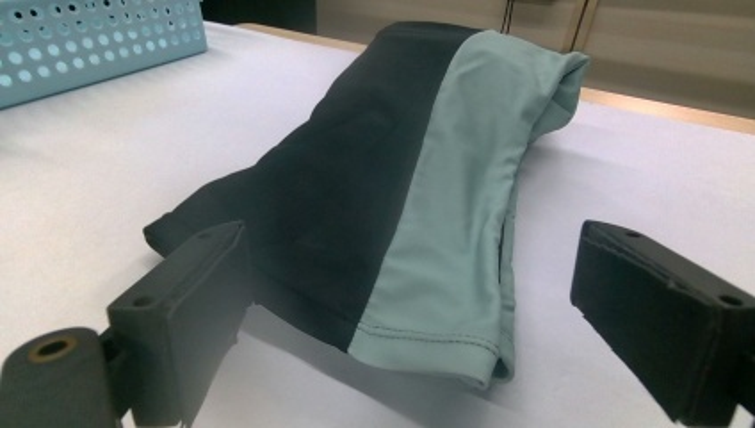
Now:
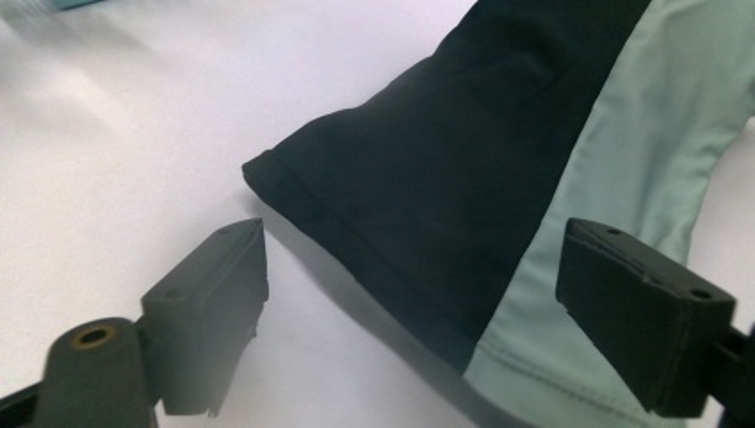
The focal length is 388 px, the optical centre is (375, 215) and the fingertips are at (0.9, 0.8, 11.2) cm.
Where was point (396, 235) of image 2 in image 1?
[284, 259]
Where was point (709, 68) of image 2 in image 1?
[496, 106]
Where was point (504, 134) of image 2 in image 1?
[363, 170]
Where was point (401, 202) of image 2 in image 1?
[286, 234]
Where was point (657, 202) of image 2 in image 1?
[481, 201]
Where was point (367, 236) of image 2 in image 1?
[260, 264]
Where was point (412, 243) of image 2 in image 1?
[297, 263]
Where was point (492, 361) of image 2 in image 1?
[369, 335]
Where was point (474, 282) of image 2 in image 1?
[350, 281]
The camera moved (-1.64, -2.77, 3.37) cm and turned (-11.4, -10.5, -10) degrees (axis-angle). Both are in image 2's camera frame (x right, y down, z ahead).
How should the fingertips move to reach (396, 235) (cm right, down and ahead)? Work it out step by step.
Match in image 1: (284, 259)
Lens distortion: small
With the camera's turn undone = (284, 259) rotated by (11.4, 10.5, 10) degrees = (357, 172)
Shift in y = 172 - 235 = -63 px
Pixels from centre = 172 - 215 = -43 px
Depth = (focal length · move down - pixels from centre · move ahead) / shift = (388 · (-2.77) - (-43) · 3.37) / (-63) = (-1074.76 - (-144.91)) / (-63) = -929.85 / (-63) = 14.8 cm
Right of the camera = (x - centre x) · depth / focal length = (396 - 375) · 14.8 / 388 = 0.8 cm
Down from the camera = (y - centre y) · depth / focal length = (235 - 215) · 14.8 / 388 = 0.8 cm
Offset = (right, down, depth) - fingertips = (0.8, 0.8, 14.8) - (0.9, 0.8, 11.2) = (-0.1, 0.0, 3.6) cm
Would the fingertips close on that exact spot? no
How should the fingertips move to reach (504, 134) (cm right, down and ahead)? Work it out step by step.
Match in image 1: (363, 170)
Lens distortion: small
With the camera's turn undone = (363, 170) rotated by (11.4, 10.5, 10) degrees = (451, 93)
Shift in x = 451 - 504 = -53 px
Pixels from centre = 451 - 375 = 76 px
Depth = (focal length · move right - pixels from centre · move ahead) / shift = (388 · (-1.64) - 76 · 3.37) / (-53) = (-636.32 - 256.12) / (-53) = -892.44 / (-53) = 16.8 cm
Right of the camera = (x - centre x) · depth / focal length = (504 - 375) · 16.8 / 388 = 5.6 cm
Down from the camera = (y - centre y) · depth / focal length = (134 - 215) · 16.8 / 388 = -3.5 cm
Offset = (right, down, depth) - fingertips = (5.6, -3.5, 16.8) - (0.9, 0.8, 11.2) = (4.7, -4.3, 5.6) cm
Would the fingertips close on that exact spot? no
